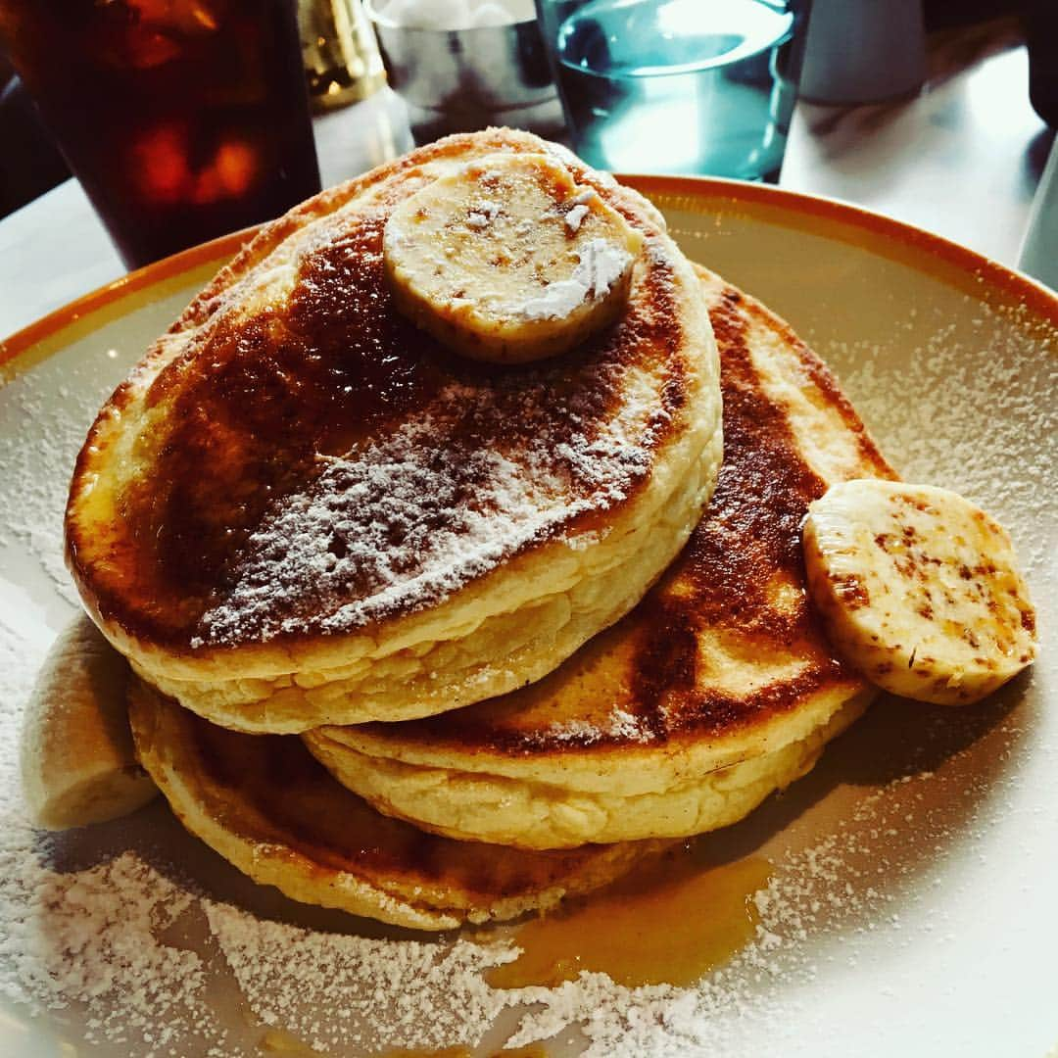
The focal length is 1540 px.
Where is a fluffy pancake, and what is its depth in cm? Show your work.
Location: (388, 474)
Endpoints: (76, 574), (716, 368)
Span in the image = √((716 − 76)² + (574 − 368)²) = 672 px
Real span ≈ 11.0 cm
Distance from the camera = focal length × real span ÷ span in the image = 1540 × 11.0 ÷ 672 = 25.2 cm
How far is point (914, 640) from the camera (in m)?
0.251
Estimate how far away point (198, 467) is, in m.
0.256
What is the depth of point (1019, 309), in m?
0.303
